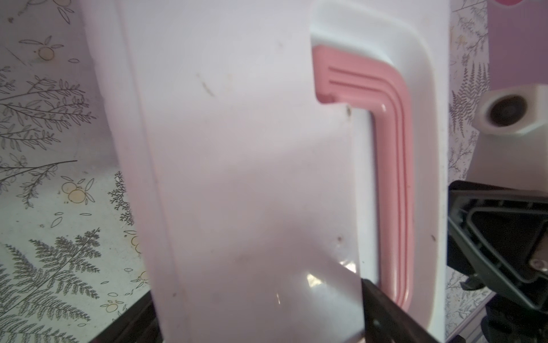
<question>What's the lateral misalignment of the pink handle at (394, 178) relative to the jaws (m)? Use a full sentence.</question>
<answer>With respect to the gripper tips, the lateral displacement of the pink handle at (394, 178) is 0.057 metres right.</answer>
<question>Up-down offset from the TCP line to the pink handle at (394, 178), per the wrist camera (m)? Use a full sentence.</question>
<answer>Aligning the fingers with the pink handle at (394, 178), as seen in the wrist camera, takes a vertical move of 0.050 metres up.</answer>
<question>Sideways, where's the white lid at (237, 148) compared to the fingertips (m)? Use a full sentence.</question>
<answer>The left-right offset of the white lid at (237, 148) with respect to the end effector is 0.008 metres left.</answer>
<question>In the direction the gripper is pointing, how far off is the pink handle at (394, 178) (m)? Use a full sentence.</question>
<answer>Measured along the approach axis, the fingertips are short of the pink handle at (394, 178) by 0.012 metres.</answer>
